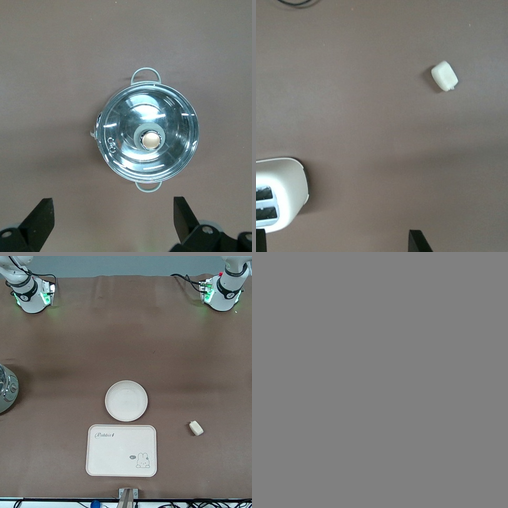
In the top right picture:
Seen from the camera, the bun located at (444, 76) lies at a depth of 559 mm.
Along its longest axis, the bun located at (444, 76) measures 69 mm.
